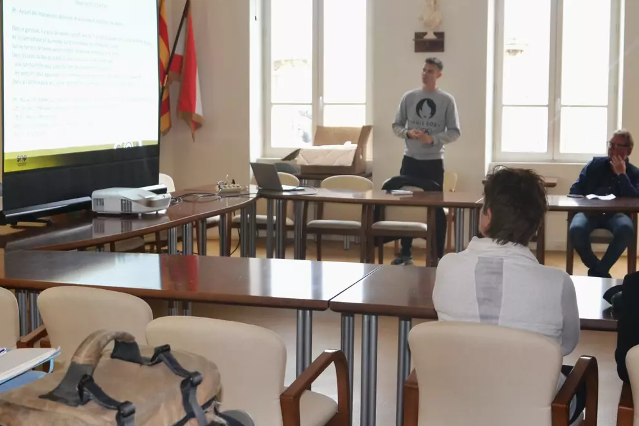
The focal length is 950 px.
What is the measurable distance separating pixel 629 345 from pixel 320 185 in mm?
5588

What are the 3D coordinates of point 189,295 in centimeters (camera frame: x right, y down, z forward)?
(-49, 31, 355)

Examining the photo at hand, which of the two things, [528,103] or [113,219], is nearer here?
[113,219]

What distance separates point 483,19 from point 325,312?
3.97 m

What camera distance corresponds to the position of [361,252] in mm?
7106

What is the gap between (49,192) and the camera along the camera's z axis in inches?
214

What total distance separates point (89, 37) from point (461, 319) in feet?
11.7

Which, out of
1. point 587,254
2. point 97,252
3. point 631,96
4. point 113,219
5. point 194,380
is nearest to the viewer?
point 194,380

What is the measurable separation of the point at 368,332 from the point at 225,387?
823 millimetres

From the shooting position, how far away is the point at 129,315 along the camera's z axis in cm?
307

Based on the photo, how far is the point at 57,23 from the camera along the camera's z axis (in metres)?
5.46

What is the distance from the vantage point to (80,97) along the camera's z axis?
5.71 m

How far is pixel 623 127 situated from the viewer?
9.31m

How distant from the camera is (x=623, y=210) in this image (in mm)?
6761

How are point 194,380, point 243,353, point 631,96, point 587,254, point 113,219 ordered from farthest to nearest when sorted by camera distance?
point 631,96 → point 587,254 → point 113,219 → point 243,353 → point 194,380

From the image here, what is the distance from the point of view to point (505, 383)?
2.73 m

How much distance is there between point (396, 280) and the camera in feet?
12.5

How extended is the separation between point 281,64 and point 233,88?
621 mm

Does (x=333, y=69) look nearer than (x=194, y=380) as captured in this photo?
No

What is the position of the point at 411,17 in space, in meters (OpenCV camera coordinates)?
(0.92, -1.96, 9.55)

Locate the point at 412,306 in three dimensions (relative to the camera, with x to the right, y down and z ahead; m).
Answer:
(0.32, 0.32, 3.32)

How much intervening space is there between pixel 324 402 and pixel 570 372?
79 centimetres

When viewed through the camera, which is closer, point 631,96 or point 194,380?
point 194,380
